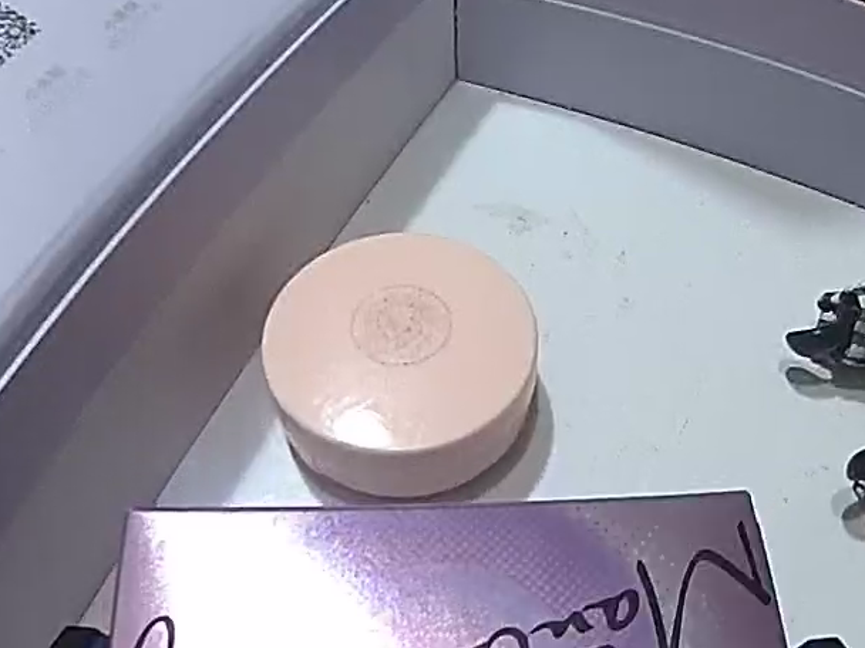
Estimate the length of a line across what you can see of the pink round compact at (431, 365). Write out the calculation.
Actual size ≈ 4.8 cm
Edge pixels: (262, 365), (535, 365)
Apparent size = 535 - 262 = 273 px
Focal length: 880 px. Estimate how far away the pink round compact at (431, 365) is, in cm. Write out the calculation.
Distance = focal length × actual size / apparent size = 880 × 4.8 / 273 = 15.5 cm
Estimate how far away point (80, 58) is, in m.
0.132
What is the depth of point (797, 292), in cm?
18.8
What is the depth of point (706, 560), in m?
0.113
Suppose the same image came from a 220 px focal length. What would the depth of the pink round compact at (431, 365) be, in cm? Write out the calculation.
Distance = focal length × actual size / apparent size = 220 × 4.8 / 273 = 3.9 cm
